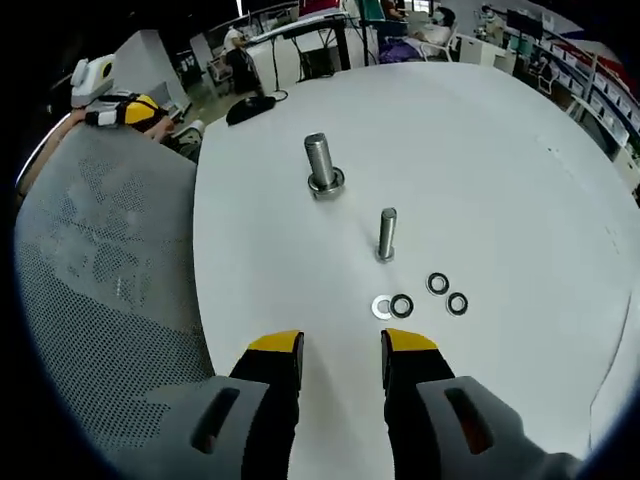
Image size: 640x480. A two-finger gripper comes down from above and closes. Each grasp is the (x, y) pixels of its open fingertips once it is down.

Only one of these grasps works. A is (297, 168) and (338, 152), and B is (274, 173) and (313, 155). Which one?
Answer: A

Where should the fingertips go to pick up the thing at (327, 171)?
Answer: [[303, 189], [340, 145]]

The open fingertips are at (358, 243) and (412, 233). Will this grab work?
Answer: Yes

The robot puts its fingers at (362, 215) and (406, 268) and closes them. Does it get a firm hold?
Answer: Yes

